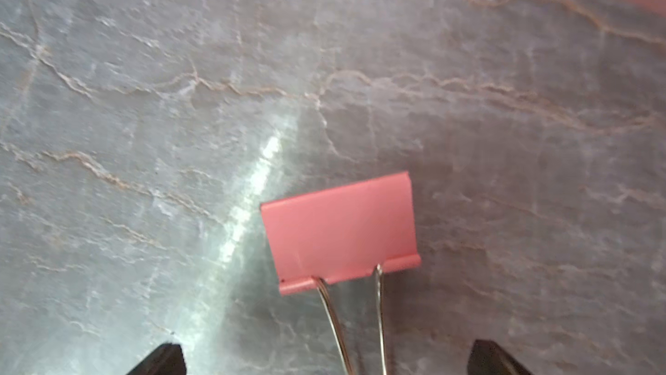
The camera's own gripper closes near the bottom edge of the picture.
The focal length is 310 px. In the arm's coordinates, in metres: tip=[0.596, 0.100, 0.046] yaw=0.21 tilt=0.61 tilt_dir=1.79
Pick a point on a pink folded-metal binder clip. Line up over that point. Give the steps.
Pink folded-metal binder clip: at (341, 233)
Where the gripper would land: (324, 336)
Error right in the picture ~ 0.006 m
Error up in the picture ~ 0.037 m
Picture right, in the arm's axes = (cos(yaw), sin(yaw)) = (cos(0.21), sin(0.21)) = (0.978, 0.208)
Picture up, in the arm's axes = (-sin(yaw), cos(yaw)) = (-0.208, 0.978)
Move = error right * picture right + error up * picture up = 0.006 * (0.978, 0.208) + 0.037 * (-0.208, 0.978) = (-0.002, 0.037) m
Target = tip + move = (0.596, 0.100) + (-0.002, 0.037) = (0.594, 0.137) m
Distance to move = sqrt((-0.002)**2 + 0.037**2) = 0.037 m
Lined up before moving (within 0.02 m)? 0.037 >= 0.02, so no
